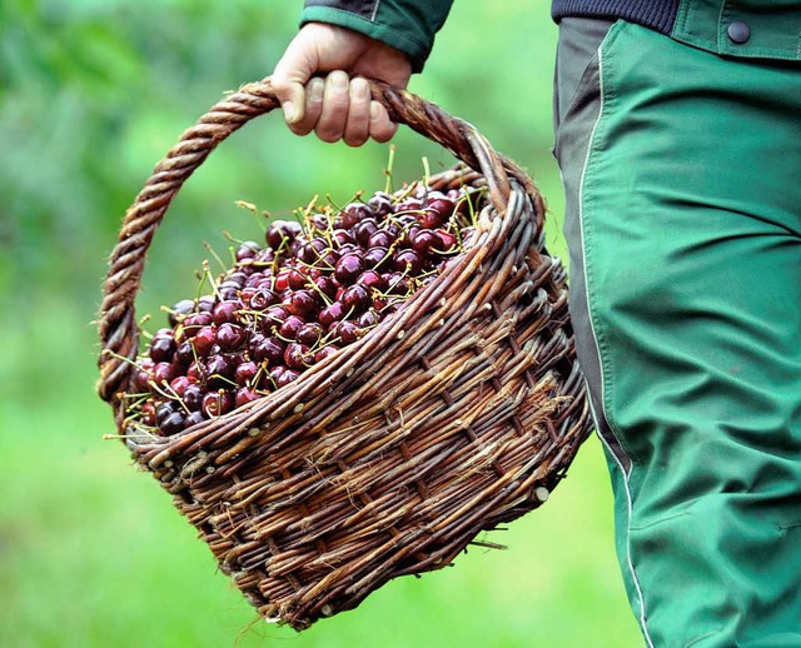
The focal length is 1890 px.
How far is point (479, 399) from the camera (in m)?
1.54
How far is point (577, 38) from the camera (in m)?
1.47
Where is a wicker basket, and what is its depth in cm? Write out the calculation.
Pixel: (373, 402)
Opposite edges: (212, 548), (542, 240)
Size in the image = √((542 − 212)² + (548 − 240)²) = 451 px
Physical size ≈ 36.6 cm
Depth = focal length × physical size / size in the image = 1890 × 36.6 / 451 = 153.4 cm
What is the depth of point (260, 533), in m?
1.53
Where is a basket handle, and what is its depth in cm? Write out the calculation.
Pixel: (195, 156)
Opposite edges: (109, 269), (458, 119)
Size in the image = √((458 − 109)² + (269 − 119)²) = 380 px
Physical size ≈ 33.0 cm
Depth = focal length × physical size / size in the image = 1890 × 33.0 / 380 = 164.1 cm
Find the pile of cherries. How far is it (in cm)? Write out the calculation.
Pixel: (294, 303)
Opposite edges: (129, 408), (477, 190)
Size in the image = √((477 − 129)² + (408 − 190)²) = 411 px
Physical size ≈ 35.3 cm
Depth = focal length × physical size / size in the image = 1890 × 35.3 / 411 = 162.3 cm
